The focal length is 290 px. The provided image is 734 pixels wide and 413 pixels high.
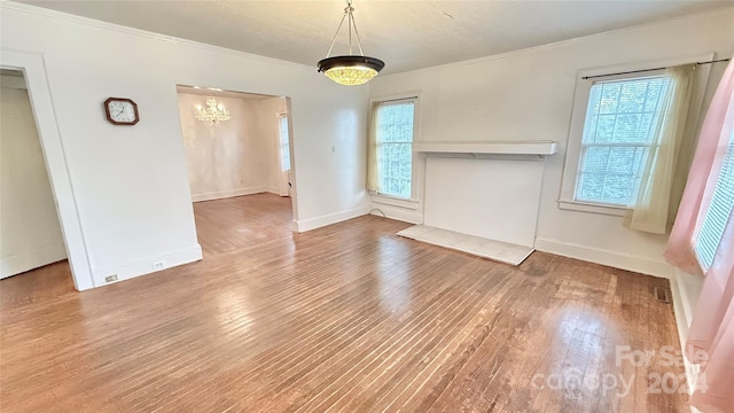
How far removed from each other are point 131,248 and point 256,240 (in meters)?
1.57

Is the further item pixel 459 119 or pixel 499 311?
pixel 459 119

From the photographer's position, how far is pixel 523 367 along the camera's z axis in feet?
6.45

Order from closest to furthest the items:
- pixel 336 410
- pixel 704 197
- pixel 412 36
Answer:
pixel 336 410 < pixel 704 197 < pixel 412 36

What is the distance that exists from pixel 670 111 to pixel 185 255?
5566mm

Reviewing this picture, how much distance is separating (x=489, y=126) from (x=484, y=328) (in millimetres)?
2988

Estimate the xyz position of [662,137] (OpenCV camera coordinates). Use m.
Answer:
(2.97, -0.70, 2.93)

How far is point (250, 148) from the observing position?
845cm

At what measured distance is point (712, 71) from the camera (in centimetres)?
274

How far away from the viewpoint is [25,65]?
2.54m

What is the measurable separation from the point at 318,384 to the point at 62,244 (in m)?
4.12

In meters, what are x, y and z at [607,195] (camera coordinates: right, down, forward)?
(2.85, -0.13, 3.45)

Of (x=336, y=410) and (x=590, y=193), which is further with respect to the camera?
(x=590, y=193)

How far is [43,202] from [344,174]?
4070 millimetres

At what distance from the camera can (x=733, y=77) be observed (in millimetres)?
2031

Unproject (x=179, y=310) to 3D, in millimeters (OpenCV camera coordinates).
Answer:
(-1710, 946, 2656)

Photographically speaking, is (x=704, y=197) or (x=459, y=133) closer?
(x=704, y=197)

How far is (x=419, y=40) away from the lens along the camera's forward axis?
3.43m

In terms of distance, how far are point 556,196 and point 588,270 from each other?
96 cm

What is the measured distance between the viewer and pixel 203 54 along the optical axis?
11.6 feet

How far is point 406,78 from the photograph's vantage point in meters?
5.05

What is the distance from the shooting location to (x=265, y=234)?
482 centimetres

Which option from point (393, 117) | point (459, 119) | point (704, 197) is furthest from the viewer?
point (393, 117)
